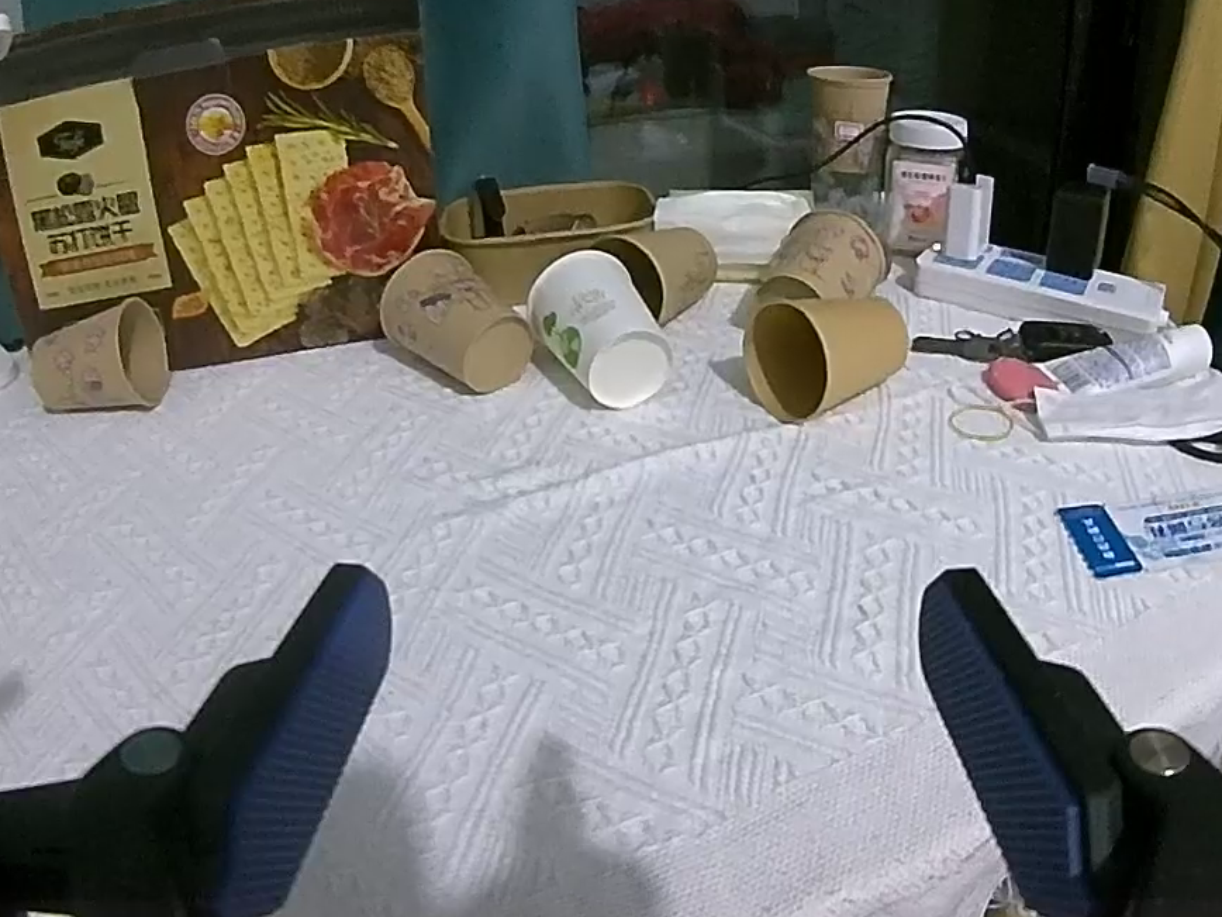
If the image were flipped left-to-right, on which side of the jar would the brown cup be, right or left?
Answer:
right
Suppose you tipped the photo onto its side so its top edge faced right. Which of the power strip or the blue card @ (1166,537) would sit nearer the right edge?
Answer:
the power strip
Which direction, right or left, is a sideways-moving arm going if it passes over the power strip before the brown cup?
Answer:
left
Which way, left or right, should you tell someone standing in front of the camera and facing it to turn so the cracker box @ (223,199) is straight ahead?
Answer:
right
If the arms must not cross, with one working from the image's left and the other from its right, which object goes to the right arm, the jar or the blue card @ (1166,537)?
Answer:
the blue card
